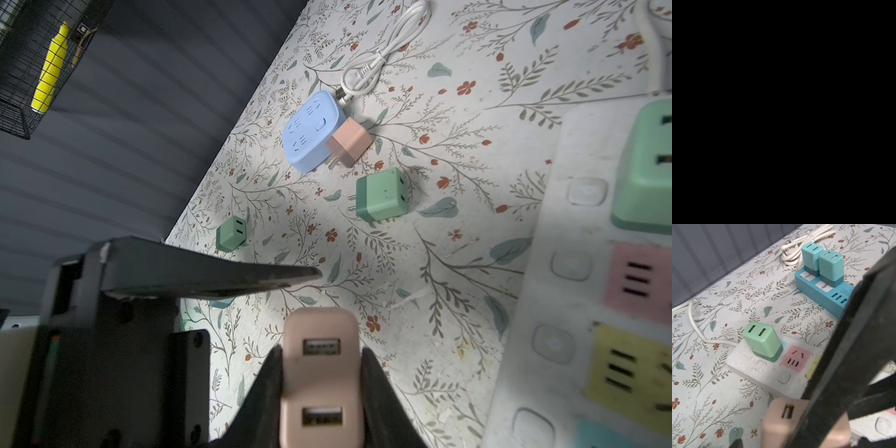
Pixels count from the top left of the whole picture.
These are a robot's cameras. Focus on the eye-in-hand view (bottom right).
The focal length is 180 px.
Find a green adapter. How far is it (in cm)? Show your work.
Pixel: (763, 340)
Edges: (748, 325), (779, 356)
Size in pixels = √((779 − 748)² + (356 − 325)²) = 44 px
Physical size ≈ 5.7 cm
Distance from the camera = focal length × physical size ÷ size in pixels = 180 × 5.7 ÷ 44 = 23.3 cm
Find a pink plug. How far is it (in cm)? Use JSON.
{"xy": [779, 435], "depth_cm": 7.7}
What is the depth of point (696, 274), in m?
0.477
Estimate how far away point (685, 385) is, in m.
0.299
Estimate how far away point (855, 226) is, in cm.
50.2
